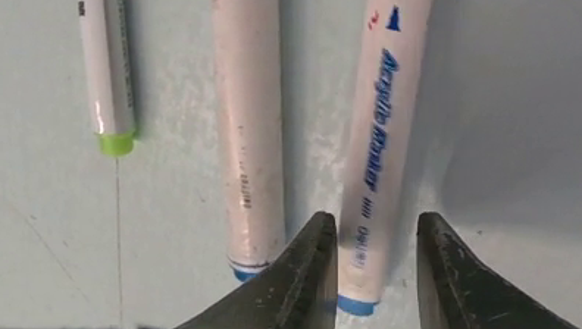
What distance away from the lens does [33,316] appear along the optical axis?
248 mm

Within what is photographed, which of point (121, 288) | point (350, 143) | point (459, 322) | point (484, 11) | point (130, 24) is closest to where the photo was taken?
point (459, 322)

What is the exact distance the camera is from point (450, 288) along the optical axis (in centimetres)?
9.4

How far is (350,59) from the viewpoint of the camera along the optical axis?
14.3 centimetres

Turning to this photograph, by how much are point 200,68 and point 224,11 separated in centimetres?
2.9

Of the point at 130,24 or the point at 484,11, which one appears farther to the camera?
the point at 130,24

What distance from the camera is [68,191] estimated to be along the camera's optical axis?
0.678 ft

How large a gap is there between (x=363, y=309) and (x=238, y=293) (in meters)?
0.072

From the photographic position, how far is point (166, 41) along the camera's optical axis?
163 mm

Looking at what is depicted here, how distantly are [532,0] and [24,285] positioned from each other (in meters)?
0.202

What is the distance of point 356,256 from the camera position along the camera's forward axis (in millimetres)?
155

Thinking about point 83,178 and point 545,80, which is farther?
point 83,178

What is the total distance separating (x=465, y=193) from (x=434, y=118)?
20 millimetres

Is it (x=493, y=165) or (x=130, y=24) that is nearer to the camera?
(x=493, y=165)

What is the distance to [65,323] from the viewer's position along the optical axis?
24.2 cm

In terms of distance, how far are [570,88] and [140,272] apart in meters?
0.144

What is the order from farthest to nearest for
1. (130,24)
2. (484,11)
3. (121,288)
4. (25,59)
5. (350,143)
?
1. (121,288)
2. (25,59)
3. (130,24)
4. (350,143)
5. (484,11)

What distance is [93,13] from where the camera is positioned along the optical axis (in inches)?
6.21

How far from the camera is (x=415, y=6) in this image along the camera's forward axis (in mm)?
123

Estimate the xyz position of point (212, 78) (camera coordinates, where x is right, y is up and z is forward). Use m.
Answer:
(-0.019, 0.022, 0.162)

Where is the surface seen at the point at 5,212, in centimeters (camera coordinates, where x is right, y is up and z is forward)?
(-9.4, -1.6, 22.6)

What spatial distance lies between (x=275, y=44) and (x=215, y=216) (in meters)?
0.062

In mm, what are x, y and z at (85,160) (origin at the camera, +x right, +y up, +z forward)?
(-60, 1, 197)
